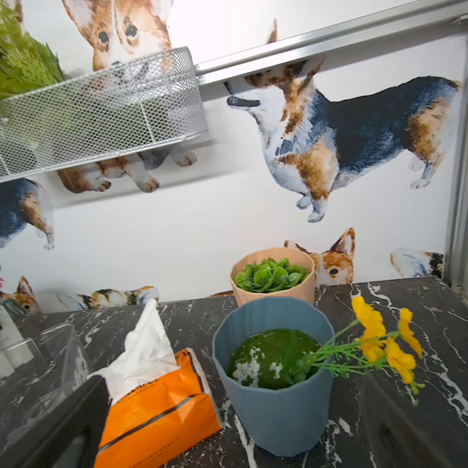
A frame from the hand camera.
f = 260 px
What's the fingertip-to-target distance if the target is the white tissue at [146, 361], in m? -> Around 0.284 m.
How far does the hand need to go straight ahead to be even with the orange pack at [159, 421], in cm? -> Around 12.2 cm.
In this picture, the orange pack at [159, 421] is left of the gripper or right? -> Left.
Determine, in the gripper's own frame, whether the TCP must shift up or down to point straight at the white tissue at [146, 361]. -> Down.
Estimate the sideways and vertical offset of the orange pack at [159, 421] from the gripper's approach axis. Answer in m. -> Left by 0.091 m and down by 0.231 m.
